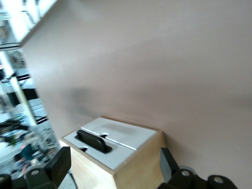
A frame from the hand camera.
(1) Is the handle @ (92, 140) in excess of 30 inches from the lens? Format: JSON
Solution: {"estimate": false}
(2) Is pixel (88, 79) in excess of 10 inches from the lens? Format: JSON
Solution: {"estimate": true}
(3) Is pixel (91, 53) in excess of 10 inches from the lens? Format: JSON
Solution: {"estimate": true}
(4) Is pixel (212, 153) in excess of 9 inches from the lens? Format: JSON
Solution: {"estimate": true}
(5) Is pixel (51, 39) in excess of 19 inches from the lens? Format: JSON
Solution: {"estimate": true}
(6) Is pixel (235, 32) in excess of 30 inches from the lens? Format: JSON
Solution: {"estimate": false}
